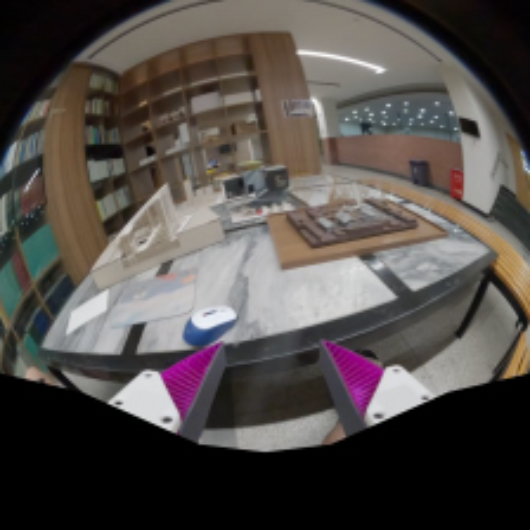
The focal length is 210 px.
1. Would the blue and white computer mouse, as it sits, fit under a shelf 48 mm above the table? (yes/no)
Yes.
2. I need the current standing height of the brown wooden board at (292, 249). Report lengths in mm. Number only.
20
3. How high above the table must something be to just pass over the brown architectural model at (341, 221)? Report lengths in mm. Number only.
50
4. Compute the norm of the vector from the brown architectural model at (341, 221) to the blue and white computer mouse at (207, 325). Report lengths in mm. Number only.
491
